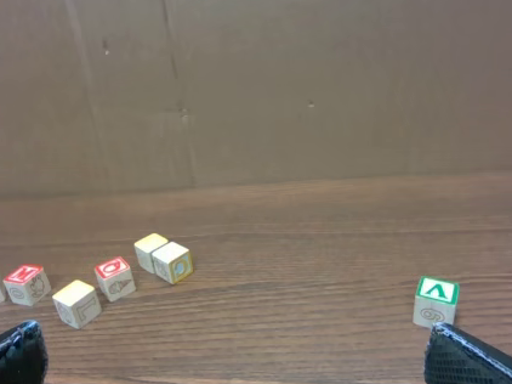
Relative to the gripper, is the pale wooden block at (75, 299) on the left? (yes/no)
yes
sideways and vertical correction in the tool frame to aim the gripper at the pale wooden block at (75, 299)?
left 15.1 cm, down 17.0 cm
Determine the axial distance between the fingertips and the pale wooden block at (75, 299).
22.6 cm
